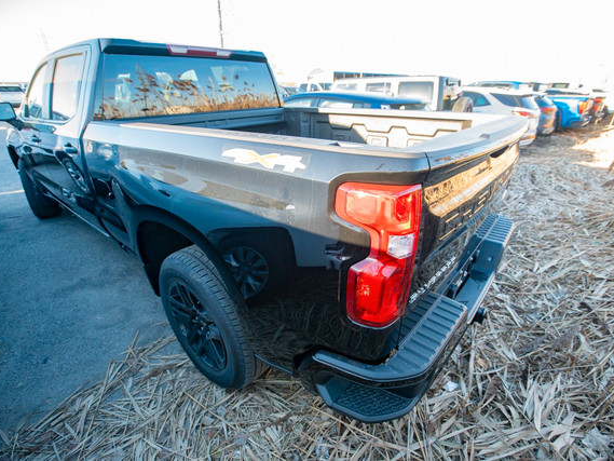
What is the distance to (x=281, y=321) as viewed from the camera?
5.10ft

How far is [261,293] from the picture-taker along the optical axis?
1.55 meters

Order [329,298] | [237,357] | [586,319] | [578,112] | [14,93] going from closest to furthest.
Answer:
[329,298] < [237,357] < [586,319] < [578,112] < [14,93]

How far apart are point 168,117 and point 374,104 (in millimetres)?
4195

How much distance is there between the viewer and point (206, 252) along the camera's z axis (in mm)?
1705

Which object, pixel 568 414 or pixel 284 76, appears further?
pixel 284 76

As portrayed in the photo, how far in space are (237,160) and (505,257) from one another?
3.46 m

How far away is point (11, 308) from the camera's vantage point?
2950 millimetres

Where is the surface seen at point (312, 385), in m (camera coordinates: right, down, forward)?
(0.03, 0.73, 1.51)

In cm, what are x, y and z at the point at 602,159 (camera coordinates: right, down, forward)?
(720, -173, 769)

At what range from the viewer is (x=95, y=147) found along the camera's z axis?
2323mm

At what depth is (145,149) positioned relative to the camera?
1897 millimetres

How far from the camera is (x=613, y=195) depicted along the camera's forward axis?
5173mm

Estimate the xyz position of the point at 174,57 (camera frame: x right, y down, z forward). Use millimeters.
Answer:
(-1158, -1507, 2817)

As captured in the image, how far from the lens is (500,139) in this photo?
65.2 inches

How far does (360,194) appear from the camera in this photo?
3.80 feet

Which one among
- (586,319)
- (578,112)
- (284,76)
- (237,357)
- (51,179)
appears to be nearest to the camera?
(237,357)

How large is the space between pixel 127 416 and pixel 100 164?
5.58ft

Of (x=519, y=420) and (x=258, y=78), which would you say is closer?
(x=519, y=420)

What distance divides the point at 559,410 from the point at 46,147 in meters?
4.58

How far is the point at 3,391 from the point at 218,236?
202 cm

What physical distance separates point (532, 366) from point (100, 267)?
4166 millimetres

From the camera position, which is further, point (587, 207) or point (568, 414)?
point (587, 207)
